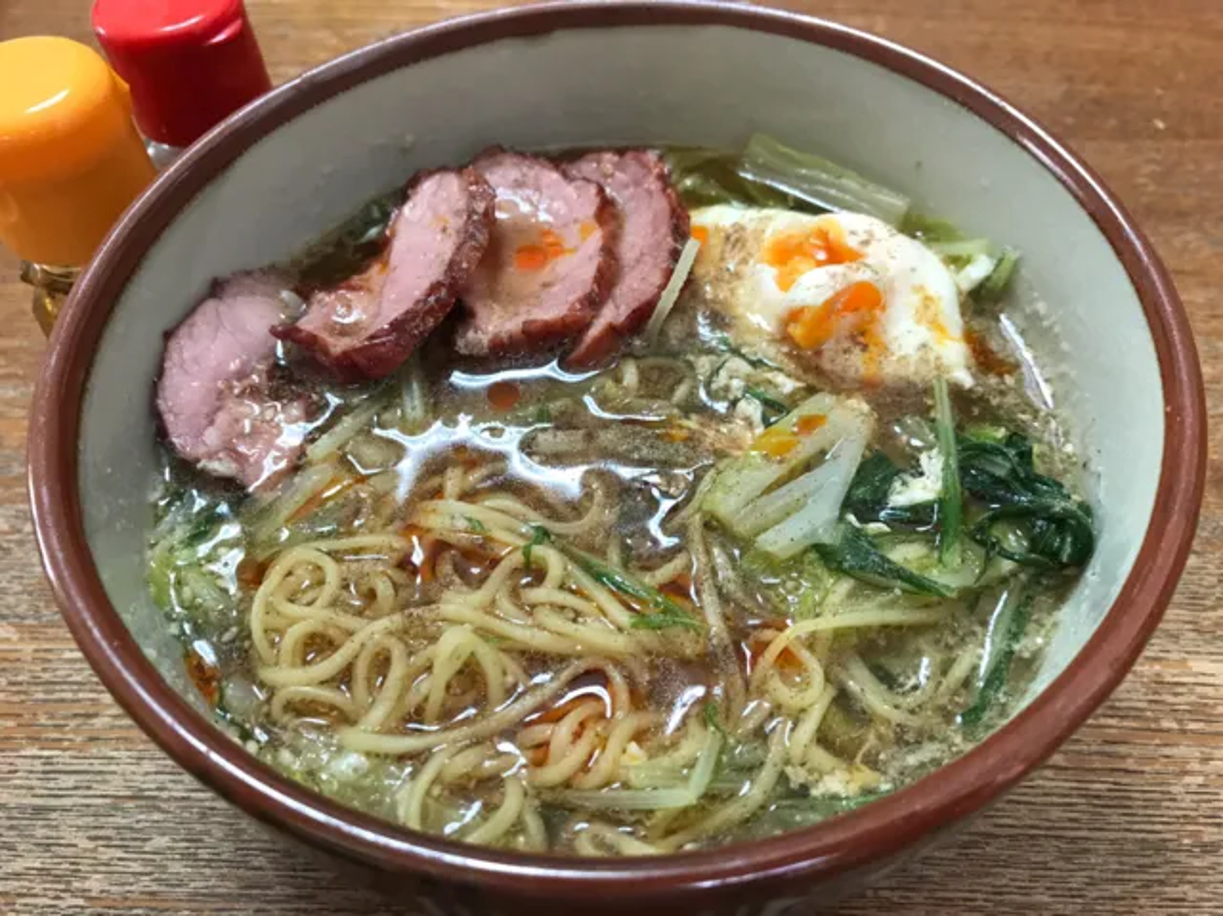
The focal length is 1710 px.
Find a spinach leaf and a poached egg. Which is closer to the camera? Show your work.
Spinach leaf: pixel (876, 565), depth ≈ 28.1 cm
Poached egg: pixel (834, 293), depth ≈ 31.3 cm
Depths: 28.1 < 31.3
Closer: spinach leaf
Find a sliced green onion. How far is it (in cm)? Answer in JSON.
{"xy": [948, 479], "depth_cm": 29.0}
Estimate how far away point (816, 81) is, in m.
0.325
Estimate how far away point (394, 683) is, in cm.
27.1
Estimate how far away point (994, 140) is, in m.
0.308
